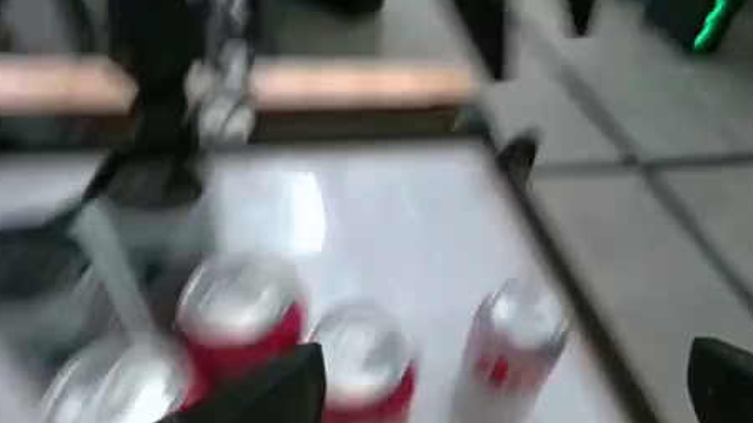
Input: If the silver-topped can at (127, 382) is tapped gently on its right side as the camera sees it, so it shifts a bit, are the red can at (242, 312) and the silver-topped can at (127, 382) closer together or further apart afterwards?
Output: Further apart
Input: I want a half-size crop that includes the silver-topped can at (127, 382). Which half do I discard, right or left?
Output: Right
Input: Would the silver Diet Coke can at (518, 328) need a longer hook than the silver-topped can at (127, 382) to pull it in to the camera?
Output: Yes
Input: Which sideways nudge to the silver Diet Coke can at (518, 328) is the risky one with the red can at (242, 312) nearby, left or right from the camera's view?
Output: Left
